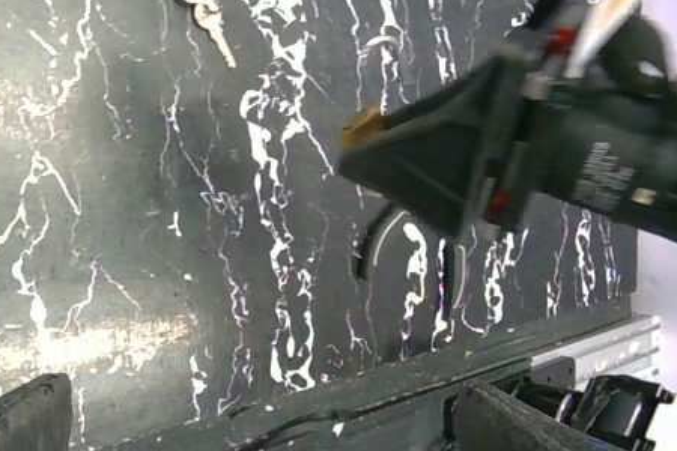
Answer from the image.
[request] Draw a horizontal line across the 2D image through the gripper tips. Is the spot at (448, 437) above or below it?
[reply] below
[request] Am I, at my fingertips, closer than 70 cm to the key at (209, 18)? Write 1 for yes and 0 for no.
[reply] 1
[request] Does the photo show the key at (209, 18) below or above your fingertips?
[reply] above
